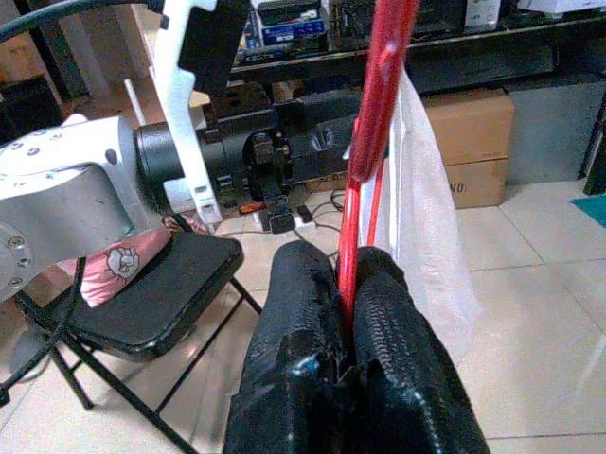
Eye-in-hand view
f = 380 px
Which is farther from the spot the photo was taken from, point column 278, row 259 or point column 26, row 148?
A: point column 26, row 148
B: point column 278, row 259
A
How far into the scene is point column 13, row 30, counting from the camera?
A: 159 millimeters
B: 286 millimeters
A
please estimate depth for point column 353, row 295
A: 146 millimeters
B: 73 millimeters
B
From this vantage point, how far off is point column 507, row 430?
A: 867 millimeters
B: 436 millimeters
A
